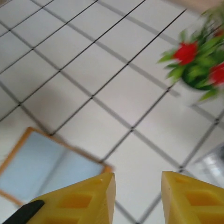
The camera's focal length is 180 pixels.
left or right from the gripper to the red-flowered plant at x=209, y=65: Right
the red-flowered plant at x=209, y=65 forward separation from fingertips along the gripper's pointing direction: 14.8 cm
